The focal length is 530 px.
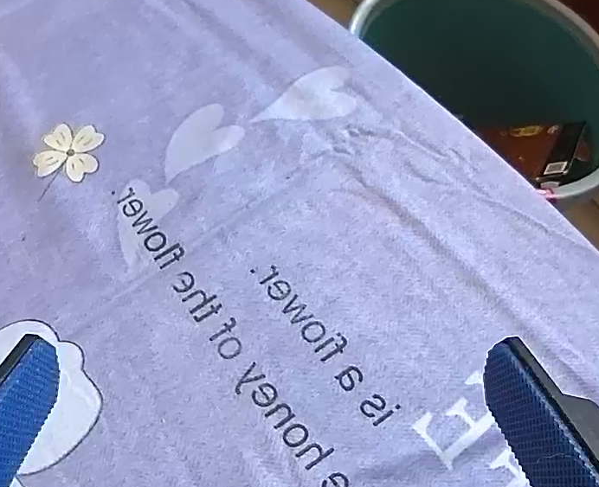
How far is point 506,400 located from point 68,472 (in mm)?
173

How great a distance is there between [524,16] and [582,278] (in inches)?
11.69

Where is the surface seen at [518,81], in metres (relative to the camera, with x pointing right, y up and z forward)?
(0.218, 0.155, 0.477)

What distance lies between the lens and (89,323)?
0.220 metres

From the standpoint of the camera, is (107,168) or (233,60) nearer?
(107,168)

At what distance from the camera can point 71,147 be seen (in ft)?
0.857

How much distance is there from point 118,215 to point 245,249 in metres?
0.064

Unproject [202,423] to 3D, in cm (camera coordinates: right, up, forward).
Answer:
(-3.8, -7.2, 20.2)

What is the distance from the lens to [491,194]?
250mm

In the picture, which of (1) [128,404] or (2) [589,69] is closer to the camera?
(1) [128,404]

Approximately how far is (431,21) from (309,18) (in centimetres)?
19.1

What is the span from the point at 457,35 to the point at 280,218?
1.068ft

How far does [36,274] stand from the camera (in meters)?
0.229

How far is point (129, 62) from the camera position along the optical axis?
11.44 inches

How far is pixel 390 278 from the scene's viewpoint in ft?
0.758

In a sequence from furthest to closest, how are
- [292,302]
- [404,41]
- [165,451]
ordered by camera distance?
[404,41]
[292,302]
[165,451]

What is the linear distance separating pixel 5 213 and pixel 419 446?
0.736 feet

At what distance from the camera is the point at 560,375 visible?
0.209 m

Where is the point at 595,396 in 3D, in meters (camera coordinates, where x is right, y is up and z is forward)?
(0.131, -0.070, 0.202)

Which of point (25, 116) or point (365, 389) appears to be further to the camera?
point (25, 116)

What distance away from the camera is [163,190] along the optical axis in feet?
0.818

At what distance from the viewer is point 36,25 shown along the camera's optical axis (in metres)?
0.308

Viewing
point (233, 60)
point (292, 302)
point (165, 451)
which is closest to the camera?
point (165, 451)
